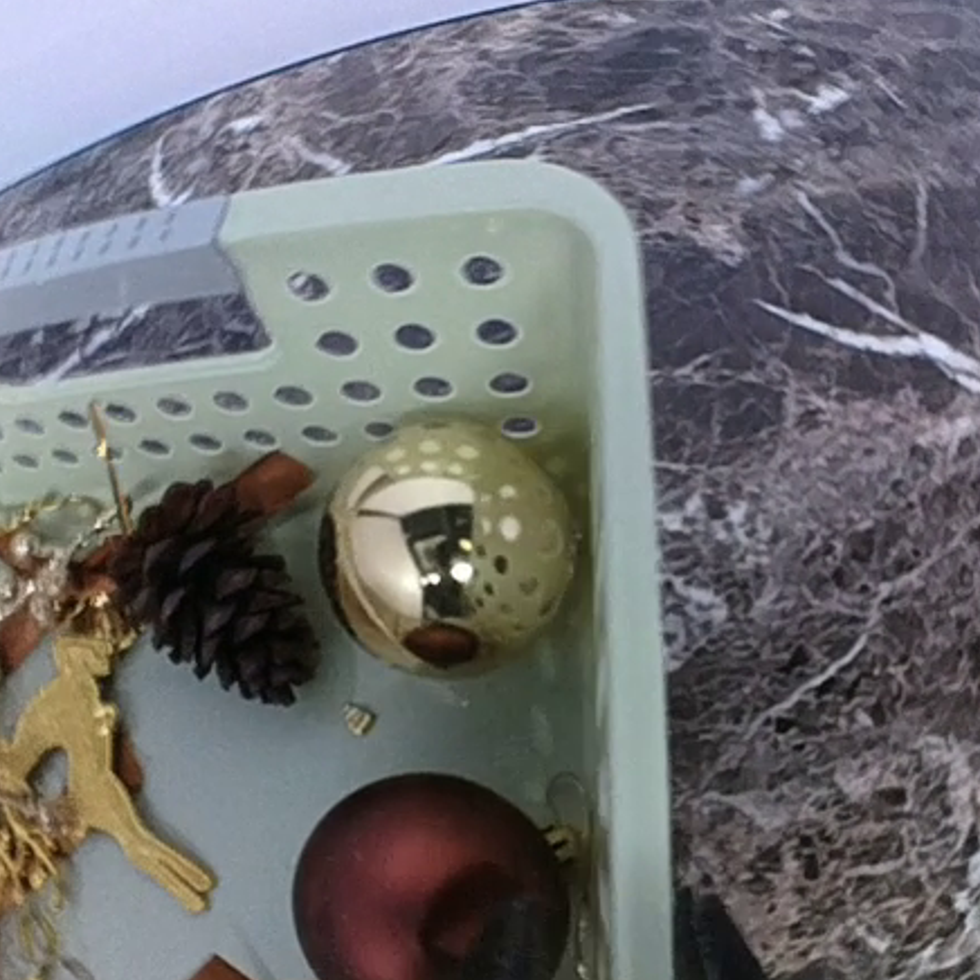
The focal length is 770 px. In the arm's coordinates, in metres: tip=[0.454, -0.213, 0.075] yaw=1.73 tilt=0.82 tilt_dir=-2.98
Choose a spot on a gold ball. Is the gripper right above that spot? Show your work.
Gold ball: at (446, 542)
Spot straight below the gripper: (608, 930)
Gap right in the image ~ -0.025 m
Gap up in the image ~ 0.060 m
Image right, in the arm's axes = (cos(yaw), sin(yaw)) = (cos(1.73), sin(1.73)) = (-0.159, 0.987)
Image up, in the arm's axes = (-sin(yaw), cos(yaw)) = (-0.987, -0.159)
Move = gap right * image right + gap up * image up = -0.025 * (-0.159, 0.987) + 0.060 * (-0.987, -0.159) = (-0.055, -0.034) m
New position = tip + move = (0.454, -0.213) + (-0.055, -0.034) = (0.399, -0.247) m
Distance to move = sqrt((-0.055)**2 + (-0.034)**2) = 0.065 m
Lined up (within 0.02 m)? 0.065 >= 0.02, so no
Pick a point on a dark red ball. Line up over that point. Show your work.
Dark red ball: at (416, 891)
Spot straight below the gripper: (608, 930)
Gap right in the image ~ -0.029 m
Gap up in the image ~ 0.005 m
Image right, in the arm's axes = (cos(yaw), sin(yaw)) = (cos(1.73), sin(1.73)) = (-0.159, 0.987)
Image up, in the arm's axes = (-sin(yaw), cos(yaw)) = (-0.987, -0.159)
Move = gap right * image right + gap up * image up = -0.029 * (-0.159, 0.987) + 0.005 * (-0.987, -0.159) = (0.000, -0.029) m
New position = tip + move = (0.454, -0.213) + (0.000, -0.029) = (0.454, -0.242) m
Distance to move = sqrt(0.000**2 + (-0.029)**2) = 0.029 m
Lined up before moving (within 0.02 m)? 0.029 >= 0.02, so no
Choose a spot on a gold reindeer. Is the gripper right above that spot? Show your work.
Gold reindeer: at (82, 756)
Spot straight below the gripper: (608, 930)
Gap right in the image ~ -0.125 m
Gap up in the image ~ 0.023 m
Image right, in the arm's axes = (cos(yaw), sin(yaw)) = (cos(1.73), sin(1.73)) = (-0.159, 0.987)
Image up, in the arm's axes = (-sin(yaw), cos(yaw)) = (-0.987, -0.159)
Move = gap right * image right + gap up * image up = -0.125 * (-0.159, 0.987) + 0.023 * (-0.987, -0.159) = (-0.003, -0.127) m
New position = tip + move = (0.454, -0.213) + (-0.003, -0.127) = (0.451, -0.340) m
Distance to move = sqrt((-0.003)**2 + (-0.127)**2) = 0.127 m
Lined up (within 0.02 m)? 0.127 >= 0.02, so no
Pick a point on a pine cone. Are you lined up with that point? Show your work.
Pine cone: at (219, 585)
Spot straight below the gripper: (608, 930)
Gap right in the image ~ -0.077 m
Gap up in the image ~ 0.059 m
Image right, in the arm's axes = (cos(yaw), sin(yaw)) = (cos(1.73), sin(1.73)) = (-0.159, 0.987)
Image up, in the arm's axes = (-sin(yaw), cos(yaw)) = (-0.987, -0.159)
Move = gap right * image right + gap up * image up = -0.077 * (-0.159, 0.987) + 0.059 * (-0.987, -0.159) = (-0.046, -0.085) m
New position = tip + move = (0.454, -0.213) + (-0.046, -0.085) = (0.408, -0.298) m
Distance to move = sqrt((-0.046)**2 + (-0.085)**2) = 0.097 m
Lined up (within 0.02 m)? 0.097 >= 0.02, so no
